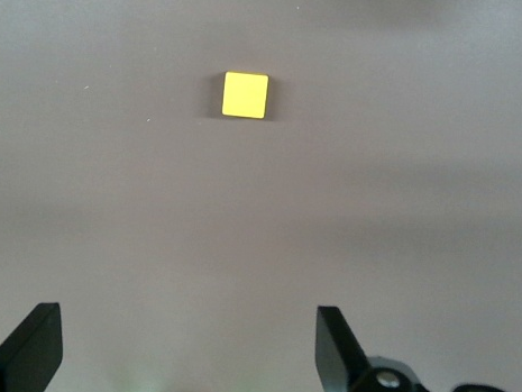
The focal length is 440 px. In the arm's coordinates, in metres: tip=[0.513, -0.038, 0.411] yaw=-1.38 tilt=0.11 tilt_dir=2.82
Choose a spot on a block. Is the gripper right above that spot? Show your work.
Block: at (245, 89)
Going straight down, the gripper lands at: (227, 137)
Offset right in the image ≈ 0.024 m
Offset up in the image ≈ 0.065 m
Image right, in the arm's axes = (cos(yaw), sin(yaw)) = (cos(-1.38), sin(-1.38)) = (0.190, -0.982)
Image up, in the arm's axes = (-sin(yaw), cos(yaw)) = (0.982, 0.190)
Move = offset right * image right + offset up * image up = 0.024 * (0.190, -0.982) + 0.065 * (0.982, 0.190) = (0.068, -0.011) m
Goal = tip + move = (0.513, -0.038) + (0.068, -0.011) = (0.581, -0.049) m
Distance to move = sqrt(0.068^2 + (-0.011)^2) = 0.069 m
Lined up (within 0.02 m)? 0.069 >= 0.02, so no
